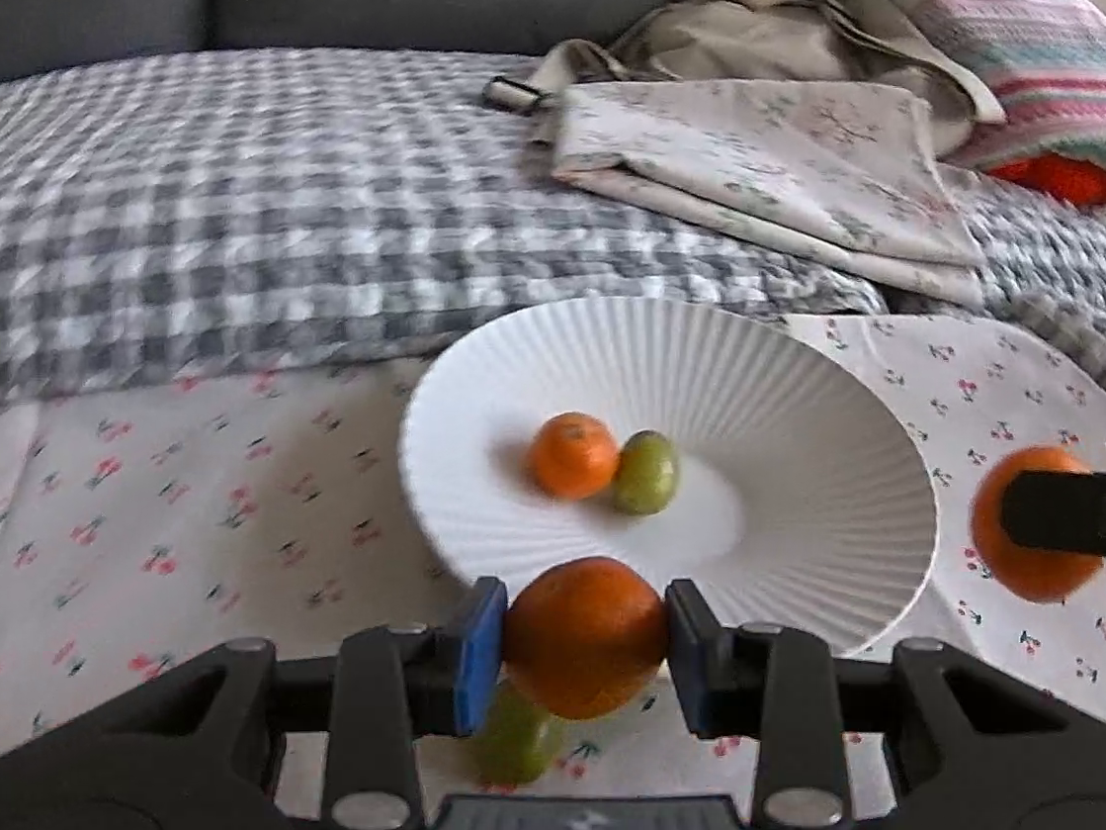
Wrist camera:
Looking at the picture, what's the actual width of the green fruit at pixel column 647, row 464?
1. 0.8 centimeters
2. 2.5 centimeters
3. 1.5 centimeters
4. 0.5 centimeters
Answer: 2.
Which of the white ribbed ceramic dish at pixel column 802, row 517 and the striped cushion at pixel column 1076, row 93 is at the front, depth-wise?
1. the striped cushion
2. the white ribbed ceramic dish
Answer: 2.
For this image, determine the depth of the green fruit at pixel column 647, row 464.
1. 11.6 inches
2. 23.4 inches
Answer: 1.
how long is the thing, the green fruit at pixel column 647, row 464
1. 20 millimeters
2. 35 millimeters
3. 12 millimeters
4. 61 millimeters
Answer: 2.
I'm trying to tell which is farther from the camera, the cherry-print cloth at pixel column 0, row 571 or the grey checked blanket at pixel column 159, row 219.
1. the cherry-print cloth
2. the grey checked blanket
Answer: 2.
